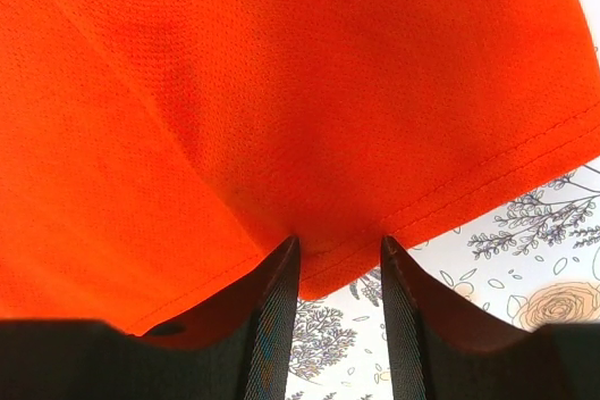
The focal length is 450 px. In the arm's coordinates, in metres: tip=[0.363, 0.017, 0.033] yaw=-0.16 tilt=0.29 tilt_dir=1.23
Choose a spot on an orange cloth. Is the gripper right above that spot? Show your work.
Orange cloth: pixel (212, 85)
Spot straight below the gripper: (337, 222)
Error right in the picture ~ -0.036 m
Error up in the picture ~ 0.050 m
Picture right, in the arm's axes = (cos(yaw), sin(yaw)) = (cos(-0.16), sin(-0.16)) = (0.987, -0.159)
Picture up, in the arm's axes = (-sin(yaw), cos(yaw)) = (0.159, 0.987)
Move = error right * picture right + error up * picture up = -0.036 * (0.987, -0.159) + 0.050 * (0.159, 0.987) = (-0.028, 0.055) m
Target = tip + move = (0.363, 0.017) + (-0.028, 0.055) = (0.335, 0.072) m
Distance to move = sqrt((-0.028)**2 + 0.055**2) = 0.062 m
Lined up (within 0.02 m)? 0.062 >= 0.02, so no
